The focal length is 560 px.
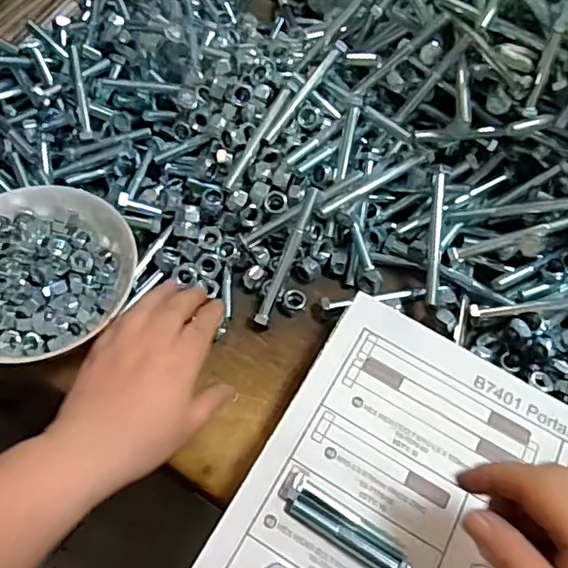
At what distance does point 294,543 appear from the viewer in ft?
1.031

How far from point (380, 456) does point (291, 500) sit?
62 millimetres

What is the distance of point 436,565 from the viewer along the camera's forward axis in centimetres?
31.3

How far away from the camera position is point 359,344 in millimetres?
375

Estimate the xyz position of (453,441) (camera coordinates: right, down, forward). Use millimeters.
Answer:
(105, 98, 349)

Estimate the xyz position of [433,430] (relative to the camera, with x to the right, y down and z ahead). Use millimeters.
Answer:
(94, 92, 352)

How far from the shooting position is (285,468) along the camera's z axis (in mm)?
332

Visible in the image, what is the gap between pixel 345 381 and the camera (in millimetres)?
362

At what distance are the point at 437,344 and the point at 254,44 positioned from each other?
30.9cm

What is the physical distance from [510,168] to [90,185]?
343 mm

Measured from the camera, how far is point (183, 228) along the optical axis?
16.70 inches

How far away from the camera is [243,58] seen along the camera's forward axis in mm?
479

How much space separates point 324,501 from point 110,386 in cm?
13.9

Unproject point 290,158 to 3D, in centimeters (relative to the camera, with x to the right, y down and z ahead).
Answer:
(0.5, -9.5, 42.6)

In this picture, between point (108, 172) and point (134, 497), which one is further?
point (134, 497)

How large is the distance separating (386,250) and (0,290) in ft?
0.913

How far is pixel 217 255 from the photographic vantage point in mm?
428

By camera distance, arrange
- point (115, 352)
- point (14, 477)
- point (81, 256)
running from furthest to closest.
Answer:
1. point (81, 256)
2. point (115, 352)
3. point (14, 477)

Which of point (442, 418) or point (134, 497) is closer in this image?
point (442, 418)

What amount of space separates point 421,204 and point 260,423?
21.7 centimetres

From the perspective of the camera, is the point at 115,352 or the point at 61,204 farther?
the point at 61,204

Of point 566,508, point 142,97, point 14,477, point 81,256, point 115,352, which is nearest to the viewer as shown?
point 566,508

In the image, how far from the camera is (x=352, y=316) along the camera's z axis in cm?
38.3
